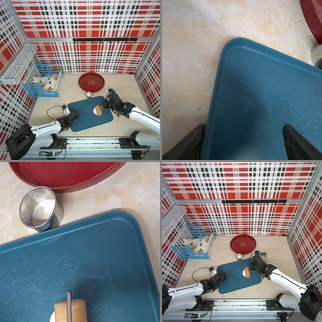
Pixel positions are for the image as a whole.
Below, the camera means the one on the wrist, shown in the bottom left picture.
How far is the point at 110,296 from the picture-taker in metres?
0.23

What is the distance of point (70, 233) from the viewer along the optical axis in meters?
0.28

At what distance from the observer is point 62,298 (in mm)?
248

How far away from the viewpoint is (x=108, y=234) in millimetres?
256

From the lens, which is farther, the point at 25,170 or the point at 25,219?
the point at 25,170

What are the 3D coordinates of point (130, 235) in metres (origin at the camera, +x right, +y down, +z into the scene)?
(0.074, -0.008, 0.245)

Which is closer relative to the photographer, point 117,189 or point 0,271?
point 117,189

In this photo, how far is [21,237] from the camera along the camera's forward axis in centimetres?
31.0

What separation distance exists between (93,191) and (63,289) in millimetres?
164

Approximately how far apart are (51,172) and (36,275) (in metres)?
0.19

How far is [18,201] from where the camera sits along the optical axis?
336mm

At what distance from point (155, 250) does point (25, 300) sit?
0.21 meters

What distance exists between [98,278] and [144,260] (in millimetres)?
69

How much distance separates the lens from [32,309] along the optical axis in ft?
0.84

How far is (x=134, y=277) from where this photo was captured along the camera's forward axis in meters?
0.23

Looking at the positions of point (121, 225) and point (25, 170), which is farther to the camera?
point (25, 170)

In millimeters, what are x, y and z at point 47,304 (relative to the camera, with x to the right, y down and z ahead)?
(-52, 94, 251)
